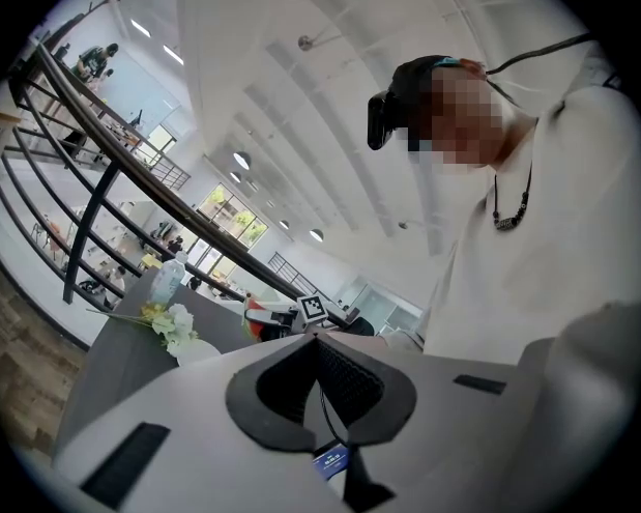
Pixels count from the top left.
> am i right that the spot at x=228, y=178 is further from camera than the spot at x=373, y=158
A) No B) Yes
B
> How far away does the spot at x=456, y=200 sit from the point where this was shot?
A) 0.6 m B) 2.2 m C) 1.1 m
B
> How far from the camera would you say the spot at x=348, y=123 is?
A) 1.7 m B) 2.5 m
B
> Distance from the spot at x=294, y=120 to the spot at x=294, y=172?
A) 7.3 m B) 3.7 m C) 1.9 m
C
> How far apart are the spot at x=228, y=178 and the spot at x=348, y=123 in real space, point to point?
A) 5.8 m B) 1.5 m C) 3.0 m
A
